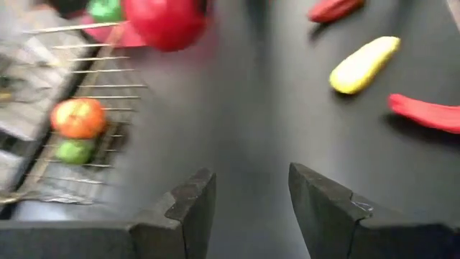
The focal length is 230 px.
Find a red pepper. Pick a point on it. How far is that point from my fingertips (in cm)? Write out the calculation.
Where the fingertips would meet: pixel (253, 172), depth ≈ 11.0 cm
Red pepper: pixel (436, 116), depth ≈ 27.1 cm
Forward = object depth - fingertip depth = 27.1 - 11.0 = 16.1 cm
Right of the fingertips ≈ 23.1 cm
Down from the fingertips ≈ -3.7 cm
Total distance = √(forward² + right² + down²) = √(16.1² + 23.1² + (-3.7)²) = 28.4 cm
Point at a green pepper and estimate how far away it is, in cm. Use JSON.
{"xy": [104, 10], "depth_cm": 49.4}
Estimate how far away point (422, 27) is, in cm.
37.6
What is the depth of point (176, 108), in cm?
41.4
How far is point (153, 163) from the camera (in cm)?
37.0
